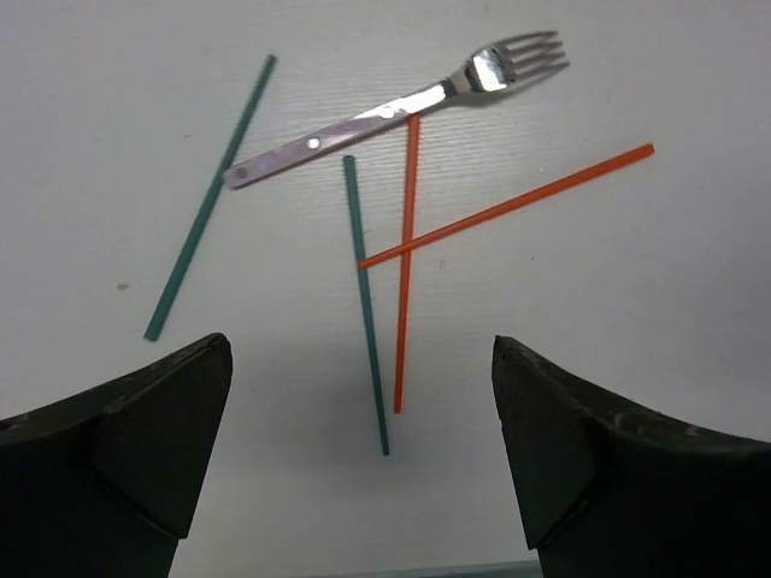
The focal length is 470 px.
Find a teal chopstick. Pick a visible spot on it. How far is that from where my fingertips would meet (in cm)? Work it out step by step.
Where the fingertips would meet: at (359, 347), depth ~ 14.9 cm
Teal chopstick: at (157, 324), depth ~ 29.6 cm
Ahead = object depth - fingertip depth = 29.6 - 14.9 = 14.7 cm
Right of the fingertips ~ -13.2 cm
Down from the fingertips ~ 0.3 cm
Straight-line distance = sqrt(ahead**2 + right**2 + down**2) = sqrt(14.7**2 + (-13.2)**2 + 0.3**2) = 19.8 cm
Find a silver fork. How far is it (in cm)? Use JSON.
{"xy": [504, 63], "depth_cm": 26.8}
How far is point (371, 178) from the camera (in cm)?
28.5
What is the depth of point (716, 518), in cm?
5.5
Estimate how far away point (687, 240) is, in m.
0.29
